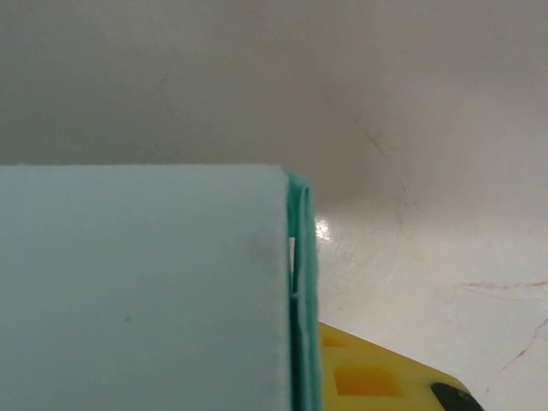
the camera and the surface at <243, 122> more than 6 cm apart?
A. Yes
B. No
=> A. Yes
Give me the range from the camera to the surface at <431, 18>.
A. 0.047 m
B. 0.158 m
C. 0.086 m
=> C. 0.086 m
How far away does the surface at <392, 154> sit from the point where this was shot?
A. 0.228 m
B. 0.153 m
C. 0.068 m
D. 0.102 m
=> D. 0.102 m
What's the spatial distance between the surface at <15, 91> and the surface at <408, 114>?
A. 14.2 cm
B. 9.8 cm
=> B. 9.8 cm
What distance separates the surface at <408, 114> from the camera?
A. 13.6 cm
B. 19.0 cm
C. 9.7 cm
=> C. 9.7 cm
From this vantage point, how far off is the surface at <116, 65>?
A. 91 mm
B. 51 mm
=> A. 91 mm
